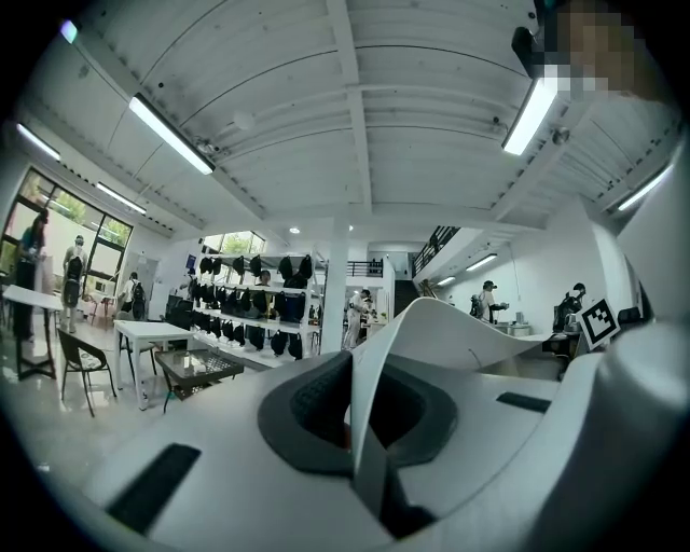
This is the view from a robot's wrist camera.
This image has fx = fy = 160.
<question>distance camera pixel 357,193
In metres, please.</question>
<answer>Close to 2.17m.</answer>
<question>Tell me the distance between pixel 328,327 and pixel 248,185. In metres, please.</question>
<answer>Approximately 2.33m.</answer>
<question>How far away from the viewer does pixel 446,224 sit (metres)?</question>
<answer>I'd say 2.21m.</answer>
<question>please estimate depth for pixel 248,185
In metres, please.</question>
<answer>Roughly 2.03m from the viewpoint.</answer>
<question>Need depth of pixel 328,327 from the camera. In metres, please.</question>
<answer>Estimated at 2.01m.</answer>
